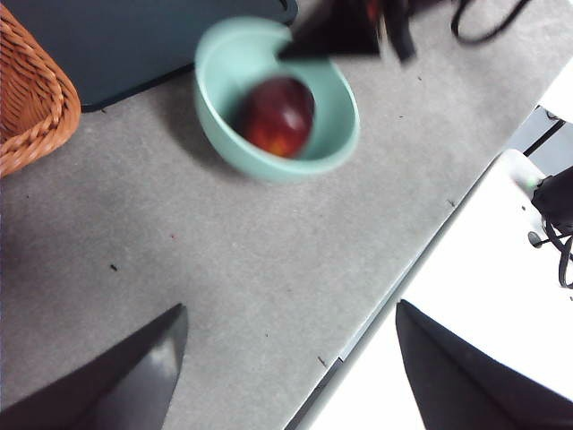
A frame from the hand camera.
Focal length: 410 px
Please determine the vector pointing from the gripper's fingertips to the plum, with components in millimeters along the camera axes (x forward, y right, z up). -> (169, -13, 100)
